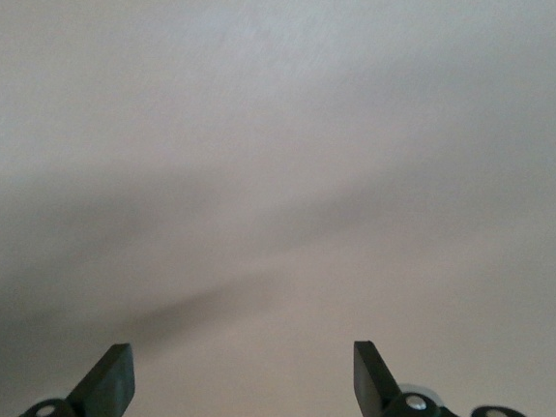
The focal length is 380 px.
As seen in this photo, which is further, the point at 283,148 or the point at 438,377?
the point at 438,377

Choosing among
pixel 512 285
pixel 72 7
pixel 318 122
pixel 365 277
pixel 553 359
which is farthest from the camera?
pixel 553 359

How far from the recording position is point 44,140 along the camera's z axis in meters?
0.228

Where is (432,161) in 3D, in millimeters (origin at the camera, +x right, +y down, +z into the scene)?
(121, -37, 296)

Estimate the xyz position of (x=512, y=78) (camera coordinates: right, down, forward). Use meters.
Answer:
(0.184, -0.102, 0.295)

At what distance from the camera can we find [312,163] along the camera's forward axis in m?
0.273

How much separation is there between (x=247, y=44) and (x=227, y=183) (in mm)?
92

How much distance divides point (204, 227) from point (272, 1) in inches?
6.19

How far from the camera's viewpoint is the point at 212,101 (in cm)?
24.7

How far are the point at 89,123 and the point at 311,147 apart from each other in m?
0.148

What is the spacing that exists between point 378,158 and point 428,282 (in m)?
0.121

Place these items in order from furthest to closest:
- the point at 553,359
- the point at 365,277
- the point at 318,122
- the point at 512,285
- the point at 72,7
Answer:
the point at 553,359
the point at 512,285
the point at 365,277
the point at 318,122
the point at 72,7

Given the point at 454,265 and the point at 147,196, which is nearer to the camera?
the point at 147,196

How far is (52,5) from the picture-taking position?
21.3 cm

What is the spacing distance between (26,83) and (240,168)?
13.9cm

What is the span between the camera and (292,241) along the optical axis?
0.284 metres

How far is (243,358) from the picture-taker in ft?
0.975

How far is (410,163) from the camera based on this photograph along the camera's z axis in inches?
11.48

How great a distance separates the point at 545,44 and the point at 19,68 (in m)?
0.373

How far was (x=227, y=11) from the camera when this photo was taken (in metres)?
0.236

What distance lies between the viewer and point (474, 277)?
1.090 feet

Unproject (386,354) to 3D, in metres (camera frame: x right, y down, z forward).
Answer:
(0.095, 0.129, 0.329)

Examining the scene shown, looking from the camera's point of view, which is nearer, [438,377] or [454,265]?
[454,265]
